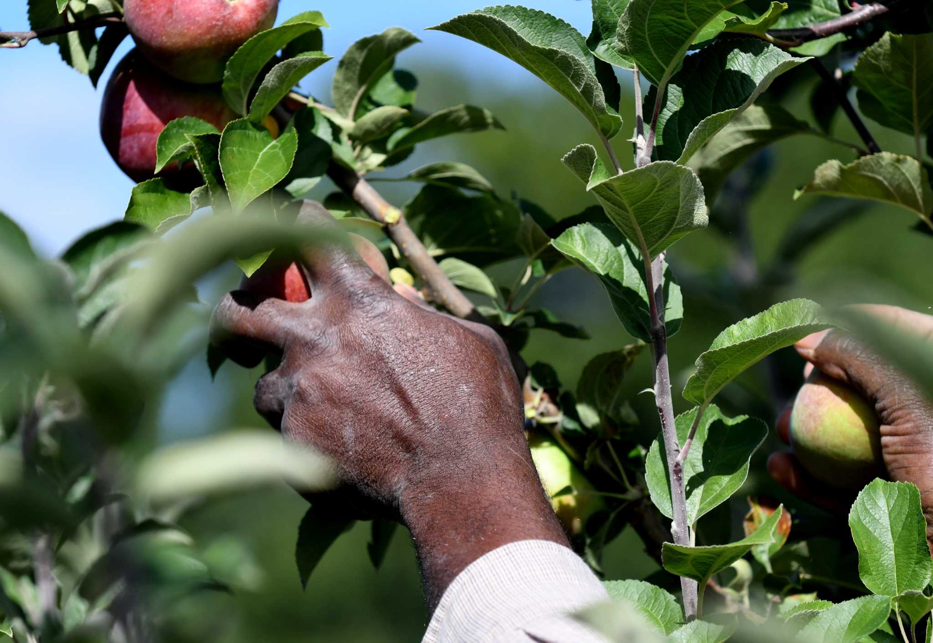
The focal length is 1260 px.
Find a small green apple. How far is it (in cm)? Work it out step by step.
Pixel: (836, 433)
Edges: (808, 377), (862, 486)
Size in pixels = sqrt((862 - 808)^2 + (486 - 377)^2) = 122 px
Physical size ≈ 6.7 cm
Depth = focal length * physical size / size in pixels = 1260 * 6.7 / 122 = 69.2 cm
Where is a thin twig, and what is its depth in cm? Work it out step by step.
Pixel: (667, 417)
Edges: (639, 235), (692, 619)
Size in pixels = sqrt((692 - 639)^2 + (619 - 235)^2) = 388 px
Physical size ≈ 18.6 cm
Depth = focal length * physical size / size in pixels = 1260 * 18.6 / 388 = 60.4 cm
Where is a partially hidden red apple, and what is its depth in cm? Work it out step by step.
Pixel: (294, 275)
Edges: (242, 288), (383, 257)
Size in pixels = sqrt((383 - 242)^2 + (288 - 257)^2) = 144 px
Physical size ≈ 7.9 cm
Depth = focal length * physical size / size in pixels = 1260 * 7.9 / 144 = 69.1 cm
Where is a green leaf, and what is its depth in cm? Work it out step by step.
Pixel: (227, 466)
Edges: (137, 473), (325, 460)
Size in pixels = sqrt((325 - 137)^2 + (473 - 460)^2) = 188 px
Physical size ≈ 5.8 cm
Depth = focal length * physical size / size in pixels = 1260 * 5.8 / 188 = 38.9 cm
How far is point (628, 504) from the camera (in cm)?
75.6
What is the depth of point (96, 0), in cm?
70.8
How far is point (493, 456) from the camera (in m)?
0.627
